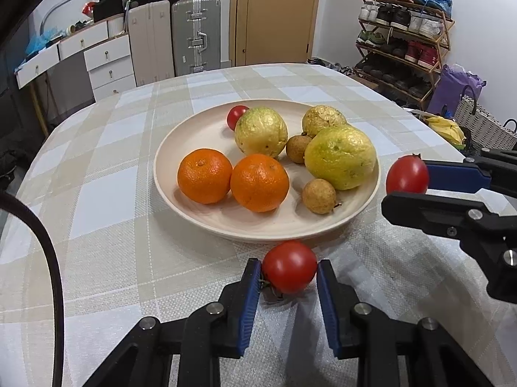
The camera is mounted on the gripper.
### What's the distance between the small brown fruit at (320, 200) and the orange at (260, 184) in inches?
2.0 in

### Would the orange at (260, 184) make it through a 0.8 in-wide passage?
no

### depth from camera for the orange at (260, 184)
(in inches)
6.6 in

### How far should the jaws open to grab the small brown fruit at (320, 200) in inches?
1.1 in

